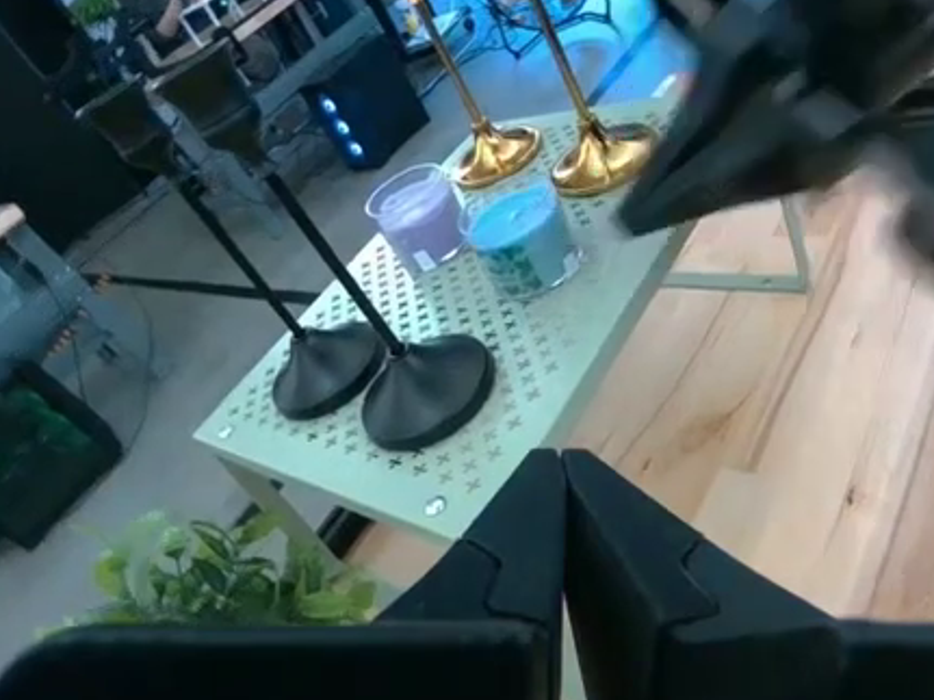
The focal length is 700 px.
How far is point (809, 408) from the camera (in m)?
0.43
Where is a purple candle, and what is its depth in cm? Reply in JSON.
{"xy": [414, 206], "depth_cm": 41.5}
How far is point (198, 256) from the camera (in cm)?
394.7
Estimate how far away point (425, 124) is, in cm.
415.2
